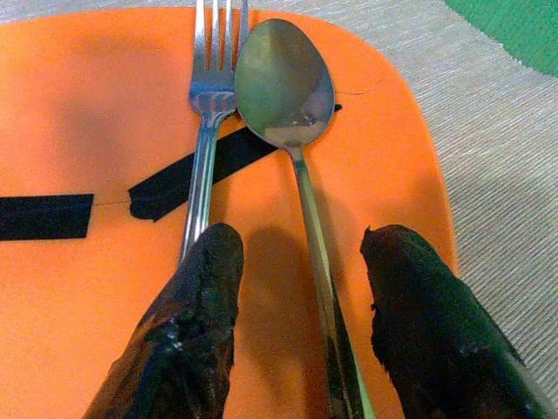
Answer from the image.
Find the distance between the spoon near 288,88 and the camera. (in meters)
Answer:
Depth: 0.143 meters.
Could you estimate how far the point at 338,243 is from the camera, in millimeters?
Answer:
Looks like 125 millimeters.
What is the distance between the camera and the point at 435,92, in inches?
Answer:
The camera is 6.9 inches from the point at 435,92.
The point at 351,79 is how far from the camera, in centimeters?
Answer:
I'd estimate 15.7 centimeters.
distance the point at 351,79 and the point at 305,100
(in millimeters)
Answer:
About 29 millimeters.
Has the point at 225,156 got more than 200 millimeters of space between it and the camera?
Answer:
No
